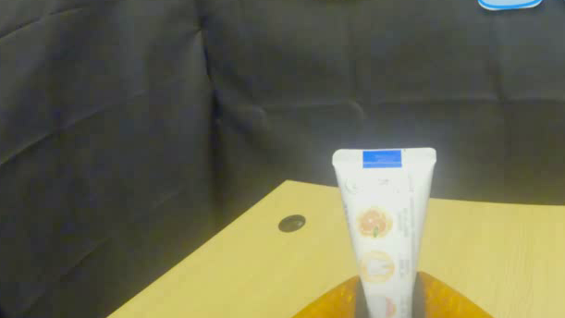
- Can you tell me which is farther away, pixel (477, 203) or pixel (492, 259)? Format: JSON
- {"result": "pixel (477, 203)"}
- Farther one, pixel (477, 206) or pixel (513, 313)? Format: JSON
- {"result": "pixel (477, 206)"}
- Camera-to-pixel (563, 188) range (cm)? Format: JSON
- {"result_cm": 35.0}
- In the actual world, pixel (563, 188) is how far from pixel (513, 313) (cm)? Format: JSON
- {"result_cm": 32.4}
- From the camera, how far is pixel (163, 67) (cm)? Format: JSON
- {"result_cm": 76.8}
